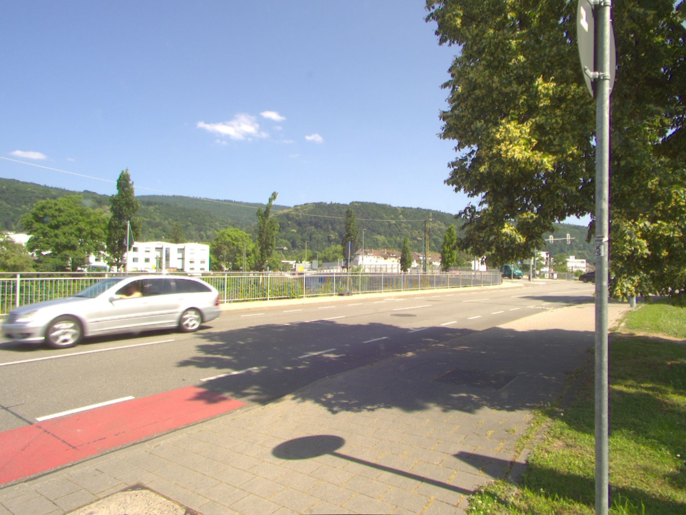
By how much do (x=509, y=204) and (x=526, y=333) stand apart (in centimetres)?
650

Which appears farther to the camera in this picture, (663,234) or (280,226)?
(280,226)

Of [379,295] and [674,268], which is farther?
[379,295]

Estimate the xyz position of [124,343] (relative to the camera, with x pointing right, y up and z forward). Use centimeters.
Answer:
(-440, -168, 850)

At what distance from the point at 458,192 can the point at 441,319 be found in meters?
9.83

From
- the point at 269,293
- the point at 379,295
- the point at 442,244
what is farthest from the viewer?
the point at 442,244

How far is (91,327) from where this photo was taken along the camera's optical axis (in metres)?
8.55

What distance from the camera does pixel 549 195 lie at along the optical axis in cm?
389

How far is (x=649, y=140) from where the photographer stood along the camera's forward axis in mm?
4137

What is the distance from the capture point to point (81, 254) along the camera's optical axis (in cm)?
8014

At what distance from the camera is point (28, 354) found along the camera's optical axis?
7.39 metres

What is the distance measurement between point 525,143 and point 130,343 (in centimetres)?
817

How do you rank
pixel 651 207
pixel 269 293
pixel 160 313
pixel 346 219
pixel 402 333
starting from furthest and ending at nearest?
pixel 346 219, pixel 269 293, pixel 402 333, pixel 160 313, pixel 651 207

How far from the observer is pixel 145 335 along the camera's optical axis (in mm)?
9710

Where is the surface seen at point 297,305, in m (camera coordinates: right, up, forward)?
(-2.03, -2.06, 18.79)

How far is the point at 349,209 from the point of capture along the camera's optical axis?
2749 cm

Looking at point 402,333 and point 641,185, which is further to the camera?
point 402,333

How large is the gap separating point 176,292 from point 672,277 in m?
9.46

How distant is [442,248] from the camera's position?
38462mm

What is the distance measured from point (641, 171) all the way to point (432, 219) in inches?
1979

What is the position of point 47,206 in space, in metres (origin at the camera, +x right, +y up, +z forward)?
(-55.41, 9.13, 79.85)

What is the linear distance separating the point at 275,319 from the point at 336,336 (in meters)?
3.87

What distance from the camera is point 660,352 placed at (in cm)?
689
